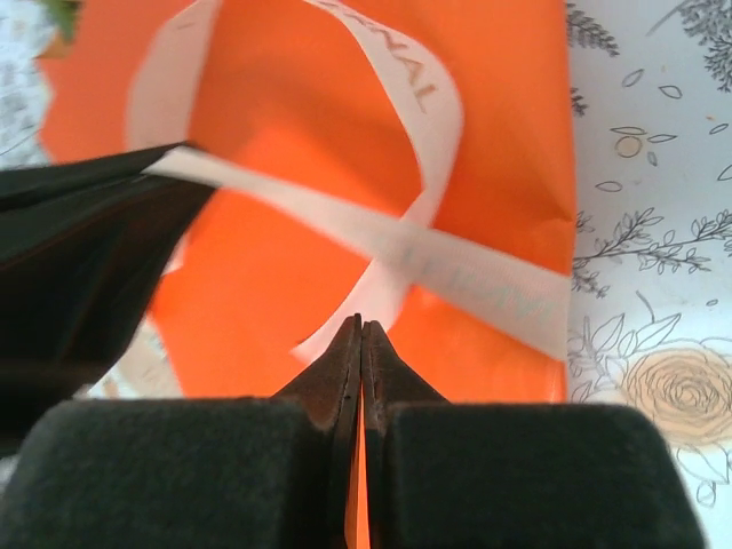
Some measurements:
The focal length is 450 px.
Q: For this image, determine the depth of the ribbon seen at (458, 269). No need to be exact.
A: ~0.14 meters
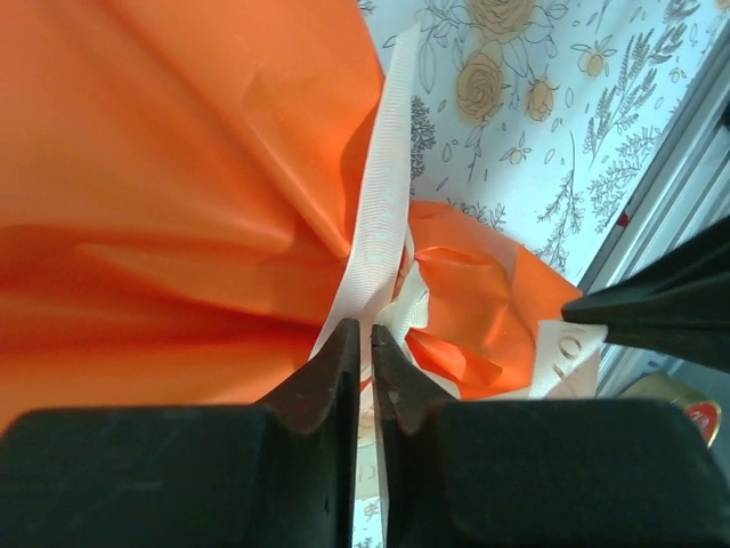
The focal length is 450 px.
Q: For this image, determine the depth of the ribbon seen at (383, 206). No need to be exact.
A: ~0.14 meters
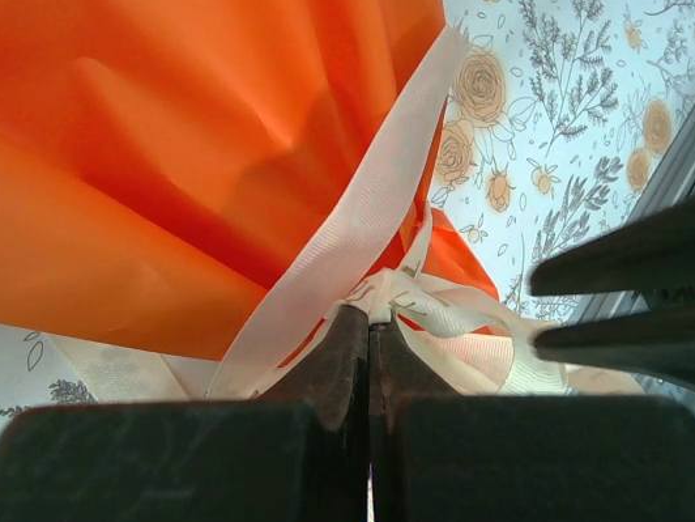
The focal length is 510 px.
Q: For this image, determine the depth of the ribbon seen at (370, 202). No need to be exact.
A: ~0.14 meters
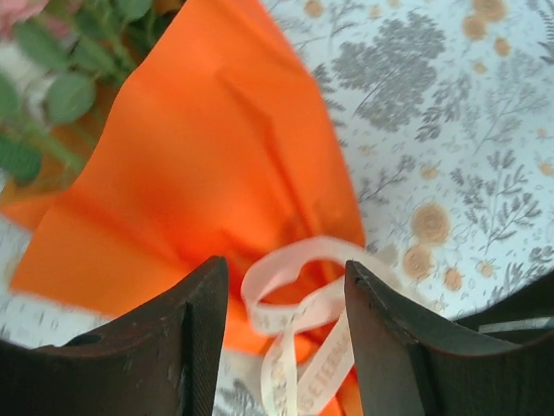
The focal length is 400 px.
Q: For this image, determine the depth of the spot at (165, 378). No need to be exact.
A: ~0.07 meters
